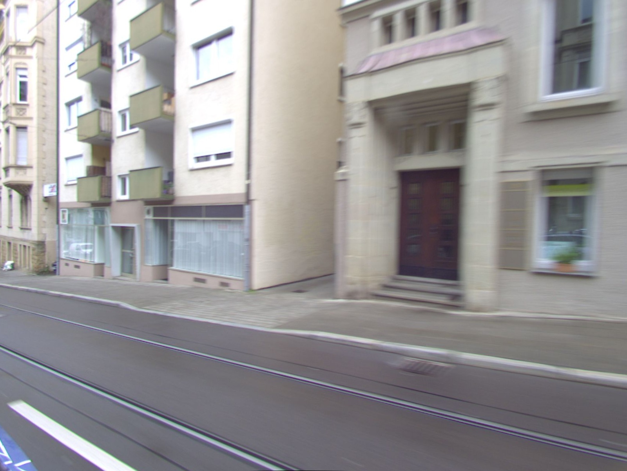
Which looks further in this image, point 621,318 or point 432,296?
point 432,296

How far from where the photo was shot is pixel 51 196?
835 inches

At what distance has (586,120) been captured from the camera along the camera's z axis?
6522 mm

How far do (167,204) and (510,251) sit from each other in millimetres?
10860

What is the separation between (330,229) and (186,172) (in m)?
5.28

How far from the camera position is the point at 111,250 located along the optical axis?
15965 millimetres

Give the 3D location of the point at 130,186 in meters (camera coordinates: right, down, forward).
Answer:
(-6.64, -1.73, 13.98)

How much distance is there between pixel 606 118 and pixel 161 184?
1172 centimetres

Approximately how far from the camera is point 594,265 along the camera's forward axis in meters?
6.71

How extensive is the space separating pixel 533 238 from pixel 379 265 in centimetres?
310

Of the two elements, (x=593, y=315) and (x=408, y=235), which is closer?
(x=593, y=315)

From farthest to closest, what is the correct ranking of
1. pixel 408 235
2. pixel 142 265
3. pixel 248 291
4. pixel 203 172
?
pixel 142 265, pixel 203 172, pixel 248 291, pixel 408 235

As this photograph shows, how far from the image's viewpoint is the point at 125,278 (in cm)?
1571

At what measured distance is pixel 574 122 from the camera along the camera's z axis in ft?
21.7

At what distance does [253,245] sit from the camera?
36.1 ft

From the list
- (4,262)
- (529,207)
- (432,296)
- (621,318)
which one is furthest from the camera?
(4,262)

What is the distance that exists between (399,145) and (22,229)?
25.6 meters

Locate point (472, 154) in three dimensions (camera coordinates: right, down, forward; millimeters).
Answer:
(3094, -1536, 7755)

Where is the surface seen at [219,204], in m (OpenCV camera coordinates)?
(-2.90, -0.92, 11.88)

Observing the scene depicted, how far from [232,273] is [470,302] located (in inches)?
272

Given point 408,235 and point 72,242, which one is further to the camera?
point 72,242

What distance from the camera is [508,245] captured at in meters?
7.14

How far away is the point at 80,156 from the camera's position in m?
18.3
